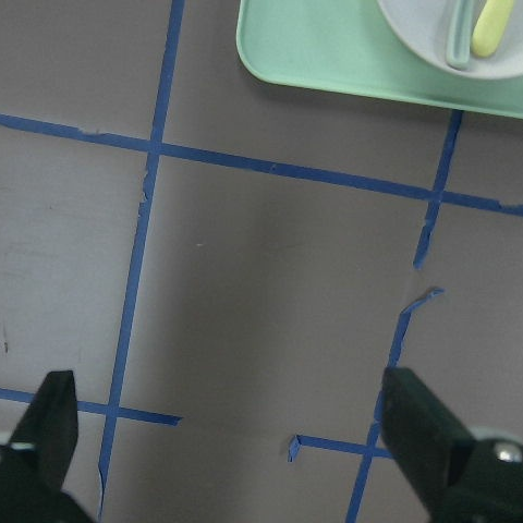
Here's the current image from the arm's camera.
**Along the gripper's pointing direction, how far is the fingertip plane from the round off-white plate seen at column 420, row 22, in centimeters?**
around 28 cm

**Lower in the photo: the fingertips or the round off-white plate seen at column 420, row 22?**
the fingertips

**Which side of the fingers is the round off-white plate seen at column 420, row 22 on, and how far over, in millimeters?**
162 mm to the right

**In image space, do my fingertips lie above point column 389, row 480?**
yes

